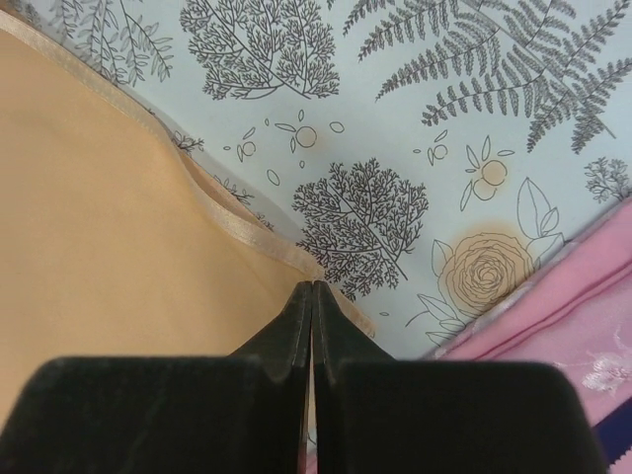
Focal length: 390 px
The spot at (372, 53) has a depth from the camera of one hundred sixty-three millimetres.
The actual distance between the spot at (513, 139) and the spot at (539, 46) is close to thirty-nine millimetres.
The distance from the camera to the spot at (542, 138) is one hundred sixty-one millimetres.
